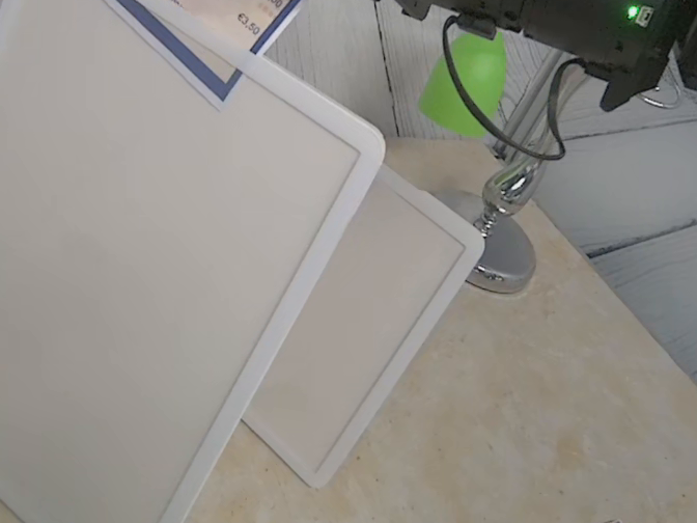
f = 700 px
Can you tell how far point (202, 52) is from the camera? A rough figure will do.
0.32 m
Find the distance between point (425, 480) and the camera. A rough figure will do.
0.58 m
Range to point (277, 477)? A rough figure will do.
0.52 m
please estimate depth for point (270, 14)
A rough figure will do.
0.31 m
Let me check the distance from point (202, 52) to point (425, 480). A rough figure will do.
0.38 m
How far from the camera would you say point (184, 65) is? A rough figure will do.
0.33 m
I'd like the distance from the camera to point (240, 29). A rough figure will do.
0.31 m
